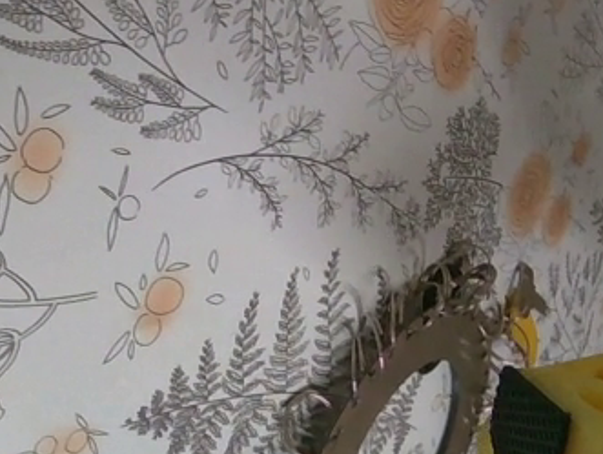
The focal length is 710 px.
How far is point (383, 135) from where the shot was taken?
24.8cm

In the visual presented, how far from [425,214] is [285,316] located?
0.257ft

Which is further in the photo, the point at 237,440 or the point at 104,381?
the point at 237,440

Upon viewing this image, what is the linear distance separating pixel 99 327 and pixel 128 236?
0.025 metres

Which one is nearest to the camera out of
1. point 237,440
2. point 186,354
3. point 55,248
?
point 55,248

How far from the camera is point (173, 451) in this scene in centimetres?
21.6

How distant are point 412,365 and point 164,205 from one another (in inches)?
5.95

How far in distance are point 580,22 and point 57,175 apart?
0.272 metres

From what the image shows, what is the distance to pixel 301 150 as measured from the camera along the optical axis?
219mm

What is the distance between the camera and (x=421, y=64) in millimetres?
253

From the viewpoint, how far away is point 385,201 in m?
0.261

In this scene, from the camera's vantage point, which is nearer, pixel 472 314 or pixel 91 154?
pixel 91 154

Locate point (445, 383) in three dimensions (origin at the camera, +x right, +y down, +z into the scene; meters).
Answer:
(0.063, 0.069, 0.336)

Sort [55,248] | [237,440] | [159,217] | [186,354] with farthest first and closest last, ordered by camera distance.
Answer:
[237,440] → [186,354] → [159,217] → [55,248]

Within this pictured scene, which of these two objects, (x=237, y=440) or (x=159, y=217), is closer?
(x=159, y=217)

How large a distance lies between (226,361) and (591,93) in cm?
24.9

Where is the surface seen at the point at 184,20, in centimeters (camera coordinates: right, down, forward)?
(-2.9, -5.2, 17.2)

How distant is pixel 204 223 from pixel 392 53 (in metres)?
0.091

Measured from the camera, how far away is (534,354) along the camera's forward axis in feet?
1.330

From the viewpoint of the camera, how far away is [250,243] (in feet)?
0.702

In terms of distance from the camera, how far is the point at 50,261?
16.4 cm

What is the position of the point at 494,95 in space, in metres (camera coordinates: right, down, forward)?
(0.079, -0.054, 0.297)

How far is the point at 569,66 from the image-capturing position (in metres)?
0.341
